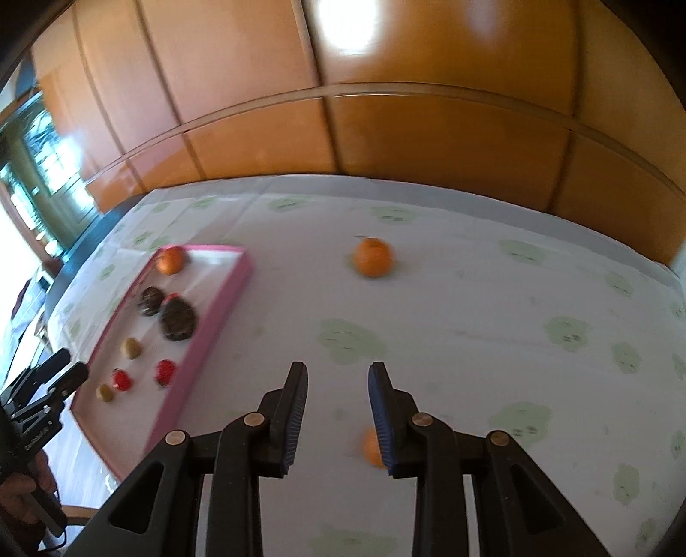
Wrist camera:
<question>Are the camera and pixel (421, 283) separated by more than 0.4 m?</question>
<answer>No.</answer>
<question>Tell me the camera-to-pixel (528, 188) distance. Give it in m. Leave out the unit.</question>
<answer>0.314</answer>
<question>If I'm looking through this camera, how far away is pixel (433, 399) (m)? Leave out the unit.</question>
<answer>0.198</answer>
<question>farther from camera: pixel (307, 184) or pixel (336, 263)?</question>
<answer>pixel (307, 184)</answer>
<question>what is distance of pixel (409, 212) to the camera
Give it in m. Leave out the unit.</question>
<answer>0.338</answer>
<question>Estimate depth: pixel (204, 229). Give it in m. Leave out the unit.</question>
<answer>0.397</answer>
